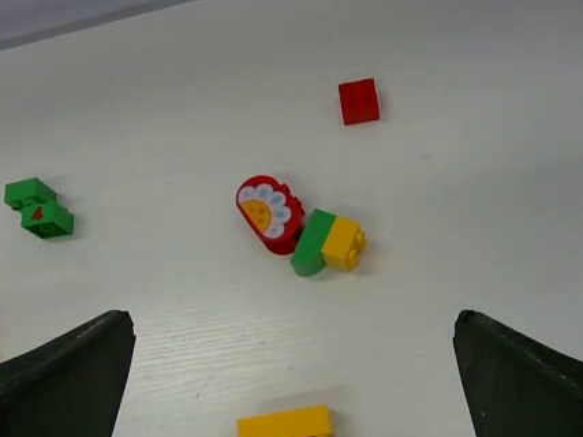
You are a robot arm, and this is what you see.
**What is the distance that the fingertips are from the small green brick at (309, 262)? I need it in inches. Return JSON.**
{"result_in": 10.2}

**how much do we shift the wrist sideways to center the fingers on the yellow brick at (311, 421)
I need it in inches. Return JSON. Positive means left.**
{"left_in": -0.5}

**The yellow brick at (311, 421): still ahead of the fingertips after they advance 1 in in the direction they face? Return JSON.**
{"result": true}

